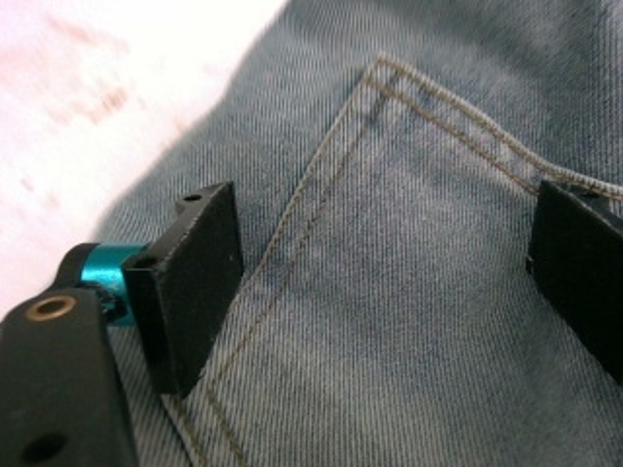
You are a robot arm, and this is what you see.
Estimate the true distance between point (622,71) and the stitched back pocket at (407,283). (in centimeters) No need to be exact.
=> 8 centimeters
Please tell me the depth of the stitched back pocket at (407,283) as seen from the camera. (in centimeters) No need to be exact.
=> 11 centimeters
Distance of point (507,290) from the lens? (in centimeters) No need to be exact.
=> 11 centimeters
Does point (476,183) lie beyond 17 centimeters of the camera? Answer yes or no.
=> no
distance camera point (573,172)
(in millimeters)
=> 111 millimeters
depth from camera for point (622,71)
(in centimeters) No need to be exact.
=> 11 centimeters
